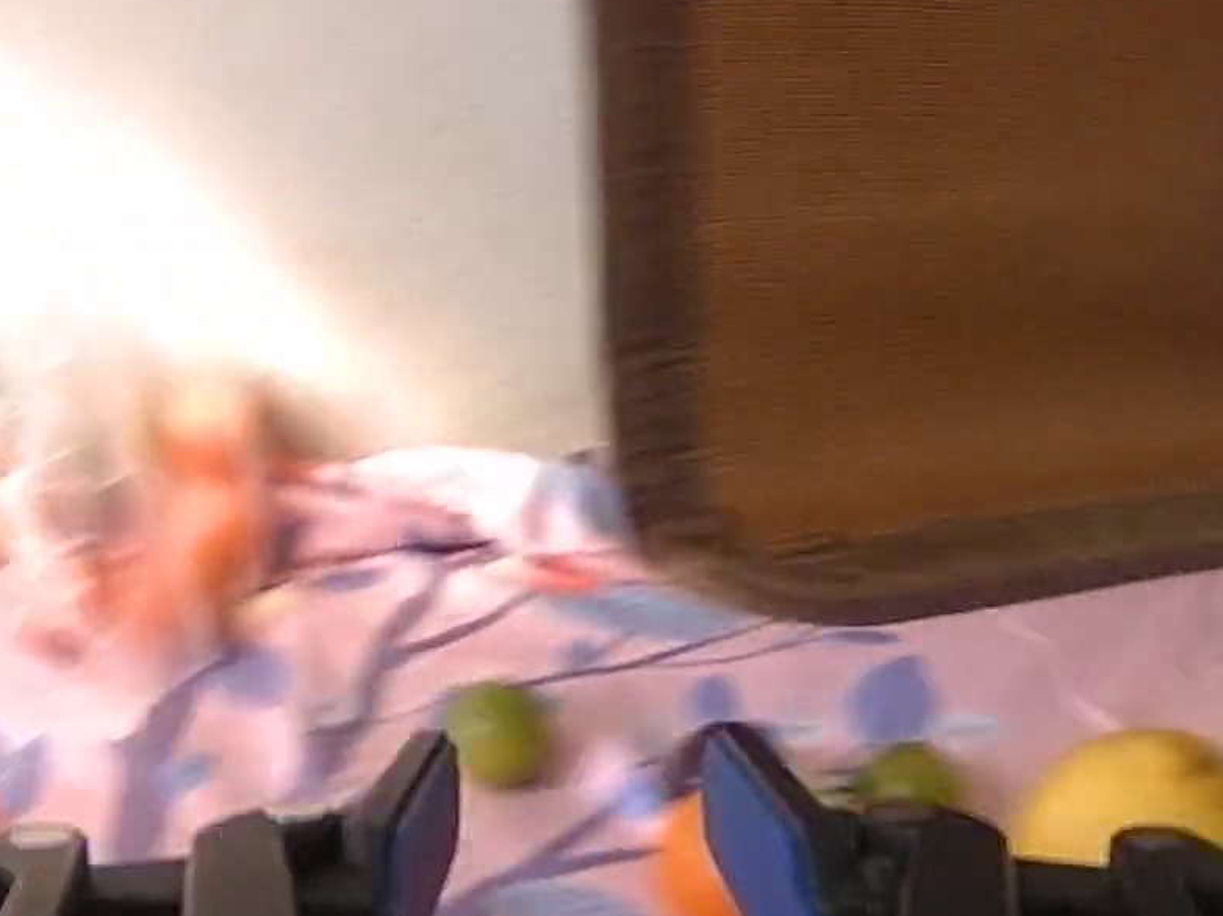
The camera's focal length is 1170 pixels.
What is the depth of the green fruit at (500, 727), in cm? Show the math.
True size ≈ 3.0 cm
Edges: (493, 680), (511, 791)
Size in pixels = sqrt((511 - 493)^2 + (791 - 680)^2) = 112 px
Depth = focal length * true size / size in pixels = 1170 * 3.0 / 112 = 31.3 cm
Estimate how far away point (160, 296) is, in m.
0.385
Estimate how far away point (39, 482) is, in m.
0.337
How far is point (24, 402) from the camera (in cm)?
34.3
